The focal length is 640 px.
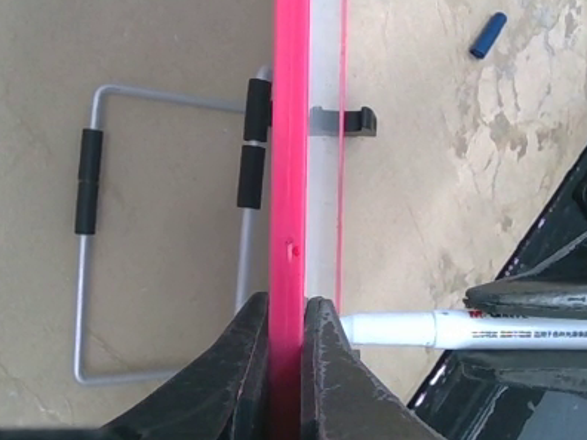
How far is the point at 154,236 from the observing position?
0.348 meters

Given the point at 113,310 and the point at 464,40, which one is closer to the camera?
the point at 113,310

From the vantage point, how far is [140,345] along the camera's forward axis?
34.8 centimetres

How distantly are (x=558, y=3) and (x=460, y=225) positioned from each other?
8.37 inches

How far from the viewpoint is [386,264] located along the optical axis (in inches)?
17.21

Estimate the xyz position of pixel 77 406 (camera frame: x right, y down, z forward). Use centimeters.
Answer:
(-11.0, 9.5, 33.3)

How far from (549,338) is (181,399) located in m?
0.101

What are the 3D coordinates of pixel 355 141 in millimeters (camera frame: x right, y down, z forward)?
(41, -52, 415)

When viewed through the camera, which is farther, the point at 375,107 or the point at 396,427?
the point at 375,107

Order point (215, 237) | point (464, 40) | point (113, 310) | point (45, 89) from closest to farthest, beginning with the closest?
point (45, 89) < point (113, 310) < point (215, 237) < point (464, 40)

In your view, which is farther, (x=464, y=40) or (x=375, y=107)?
(x=464, y=40)

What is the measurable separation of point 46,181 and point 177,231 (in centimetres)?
7.3

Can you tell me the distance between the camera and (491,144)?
0.483 metres

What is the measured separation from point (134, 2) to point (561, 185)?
38.2cm

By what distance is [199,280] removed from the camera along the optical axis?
364 millimetres

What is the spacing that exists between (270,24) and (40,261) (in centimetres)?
18.3

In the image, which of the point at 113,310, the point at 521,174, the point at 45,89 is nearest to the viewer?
the point at 45,89

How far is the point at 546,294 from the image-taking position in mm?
154

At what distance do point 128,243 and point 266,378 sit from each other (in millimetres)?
252

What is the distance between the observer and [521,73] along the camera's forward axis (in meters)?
0.496

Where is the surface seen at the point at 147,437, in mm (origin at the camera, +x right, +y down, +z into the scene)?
(-16, 24, 72)

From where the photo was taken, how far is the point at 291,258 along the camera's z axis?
0.365 feet

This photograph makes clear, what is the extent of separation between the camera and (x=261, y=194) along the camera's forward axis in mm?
382
